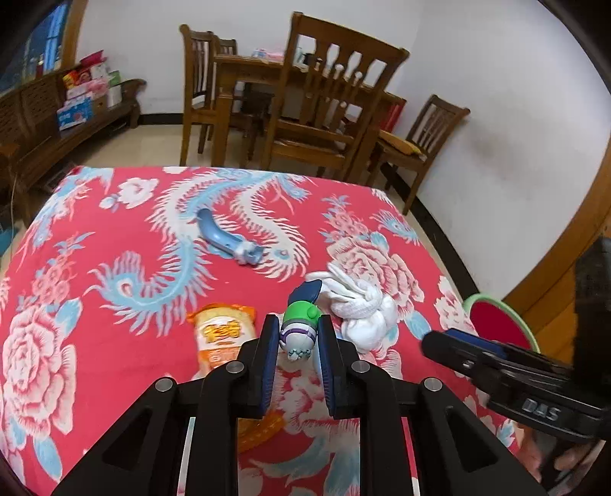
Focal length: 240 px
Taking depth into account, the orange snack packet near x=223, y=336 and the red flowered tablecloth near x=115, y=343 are 3.5 inches apart.
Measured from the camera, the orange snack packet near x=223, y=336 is 5.4 inches away.
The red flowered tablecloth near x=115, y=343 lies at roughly 4.9 inches from the camera.
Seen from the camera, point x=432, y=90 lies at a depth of 51.0 inches.
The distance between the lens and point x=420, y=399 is 2.5 inches.
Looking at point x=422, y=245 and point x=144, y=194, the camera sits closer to point x=144, y=194.
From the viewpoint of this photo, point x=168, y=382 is 2.6 inches away.
